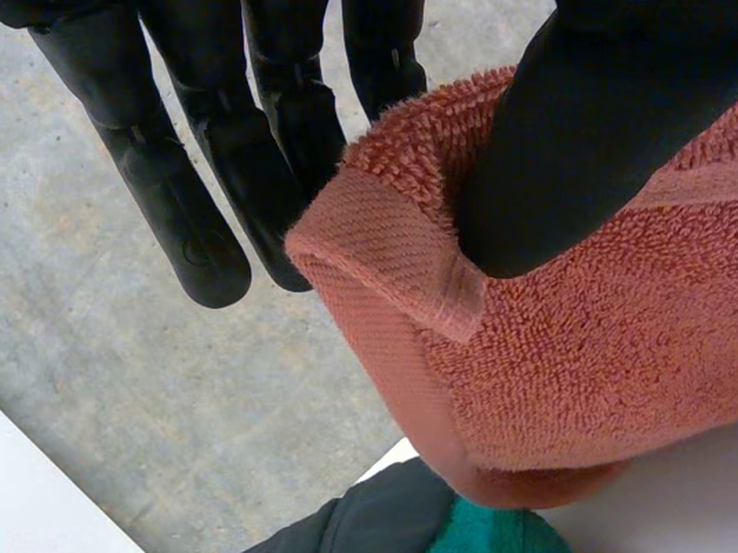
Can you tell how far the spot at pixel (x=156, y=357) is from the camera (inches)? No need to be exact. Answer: 22in
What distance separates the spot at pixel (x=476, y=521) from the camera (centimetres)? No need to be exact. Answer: 27cm
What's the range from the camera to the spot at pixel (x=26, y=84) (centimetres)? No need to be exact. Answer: 55cm
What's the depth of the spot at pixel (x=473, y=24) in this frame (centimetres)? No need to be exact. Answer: 61cm
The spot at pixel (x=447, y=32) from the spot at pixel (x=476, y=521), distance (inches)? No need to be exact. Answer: 20in
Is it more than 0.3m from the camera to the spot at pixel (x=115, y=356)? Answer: yes
